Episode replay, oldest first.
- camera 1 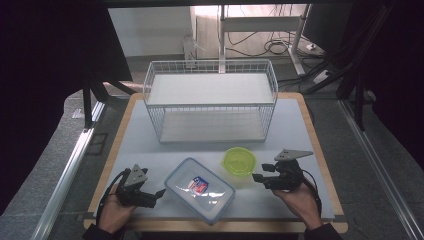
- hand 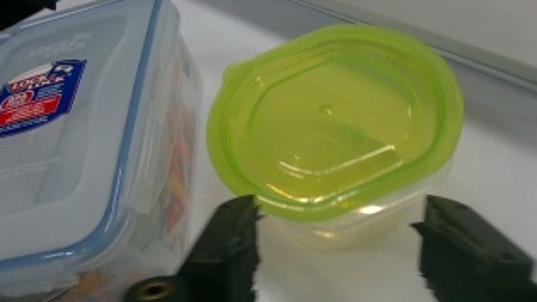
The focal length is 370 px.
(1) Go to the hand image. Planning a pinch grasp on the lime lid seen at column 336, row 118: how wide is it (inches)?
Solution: 4.1in
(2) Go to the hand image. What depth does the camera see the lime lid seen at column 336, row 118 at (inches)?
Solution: 6.3in
